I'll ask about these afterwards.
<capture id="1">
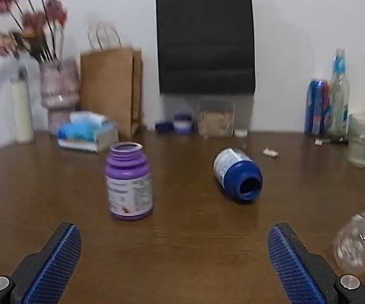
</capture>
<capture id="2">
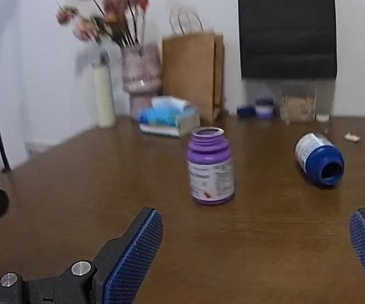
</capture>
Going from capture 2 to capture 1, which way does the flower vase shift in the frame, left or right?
left

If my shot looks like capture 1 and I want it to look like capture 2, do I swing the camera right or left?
left

